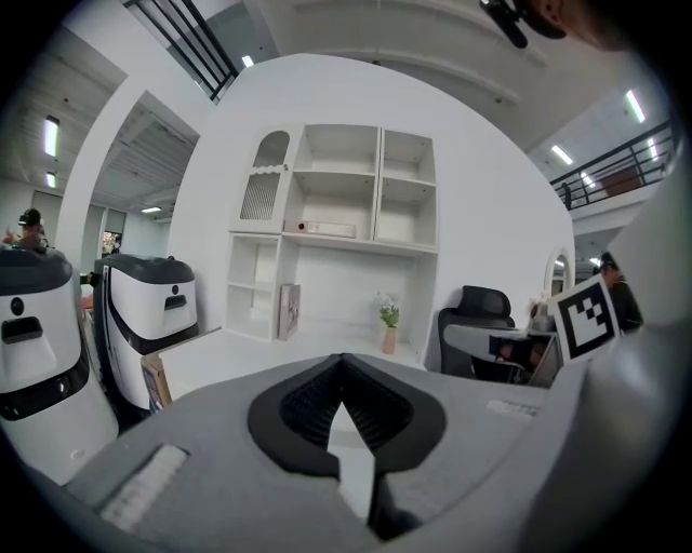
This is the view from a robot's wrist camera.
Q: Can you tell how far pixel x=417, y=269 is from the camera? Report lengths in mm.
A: 857 mm
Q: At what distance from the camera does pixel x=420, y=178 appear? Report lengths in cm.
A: 85.9 cm
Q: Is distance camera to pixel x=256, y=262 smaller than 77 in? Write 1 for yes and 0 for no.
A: 1
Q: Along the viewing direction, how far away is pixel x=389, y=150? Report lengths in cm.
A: 83.1 cm
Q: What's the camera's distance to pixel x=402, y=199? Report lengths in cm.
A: 85.3 cm
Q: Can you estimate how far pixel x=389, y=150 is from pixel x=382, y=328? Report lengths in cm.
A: 106.7 cm
